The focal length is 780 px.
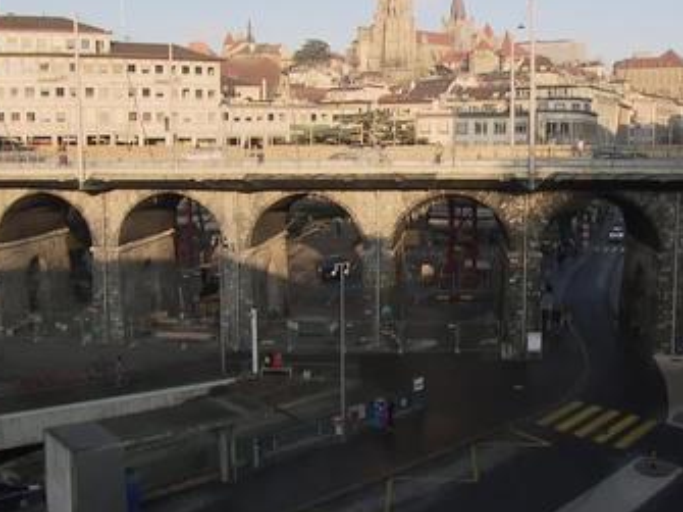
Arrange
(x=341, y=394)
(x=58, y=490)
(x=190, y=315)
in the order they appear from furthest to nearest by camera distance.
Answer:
(x=190, y=315) → (x=341, y=394) → (x=58, y=490)

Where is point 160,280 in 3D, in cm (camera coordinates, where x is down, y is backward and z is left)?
(180, -5855, 1358)

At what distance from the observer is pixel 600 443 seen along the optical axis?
115ft

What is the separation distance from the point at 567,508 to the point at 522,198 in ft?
65.9

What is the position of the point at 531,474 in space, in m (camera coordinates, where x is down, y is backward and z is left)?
(8.75, -32.18, -7.61)

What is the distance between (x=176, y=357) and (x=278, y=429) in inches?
605

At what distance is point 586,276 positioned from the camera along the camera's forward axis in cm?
7468

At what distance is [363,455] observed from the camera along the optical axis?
34119 millimetres

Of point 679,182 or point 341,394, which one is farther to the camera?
point 679,182

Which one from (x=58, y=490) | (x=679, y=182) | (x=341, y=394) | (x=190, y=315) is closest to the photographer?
(x=58, y=490)

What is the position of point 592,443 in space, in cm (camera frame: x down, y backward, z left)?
(824, -3522, -1104)

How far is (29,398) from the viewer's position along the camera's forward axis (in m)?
38.3

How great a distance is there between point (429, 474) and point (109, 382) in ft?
59.8

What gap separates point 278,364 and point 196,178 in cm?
1256

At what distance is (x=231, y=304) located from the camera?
49.1m

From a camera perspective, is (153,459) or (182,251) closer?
(153,459)

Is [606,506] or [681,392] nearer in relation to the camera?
[606,506]

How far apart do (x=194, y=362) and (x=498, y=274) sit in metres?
27.6

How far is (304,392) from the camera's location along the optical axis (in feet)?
123

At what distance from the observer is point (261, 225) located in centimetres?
5021

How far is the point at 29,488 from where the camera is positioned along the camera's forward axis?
100ft

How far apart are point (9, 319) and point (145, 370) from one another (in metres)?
15.6

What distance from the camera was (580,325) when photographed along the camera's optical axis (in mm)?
55529
